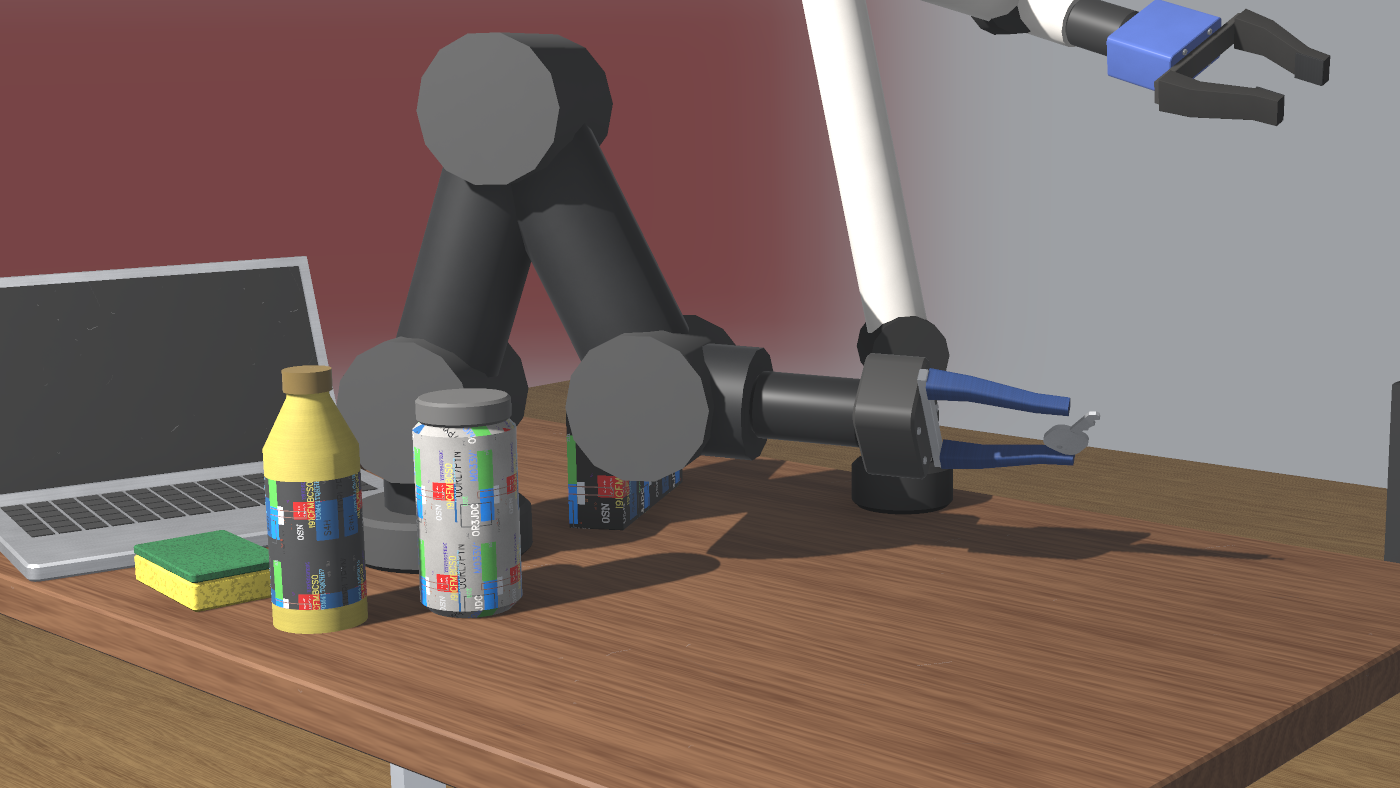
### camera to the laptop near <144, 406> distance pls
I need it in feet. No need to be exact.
around 5 feet

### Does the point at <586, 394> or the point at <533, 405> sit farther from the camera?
the point at <533, 405>

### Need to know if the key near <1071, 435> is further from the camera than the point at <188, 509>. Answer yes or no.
no

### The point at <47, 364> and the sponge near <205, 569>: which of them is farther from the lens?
the point at <47, 364>

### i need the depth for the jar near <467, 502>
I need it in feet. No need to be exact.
around 4 feet

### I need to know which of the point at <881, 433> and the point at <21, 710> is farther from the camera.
the point at <21, 710>

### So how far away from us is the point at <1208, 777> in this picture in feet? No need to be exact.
around 3 feet

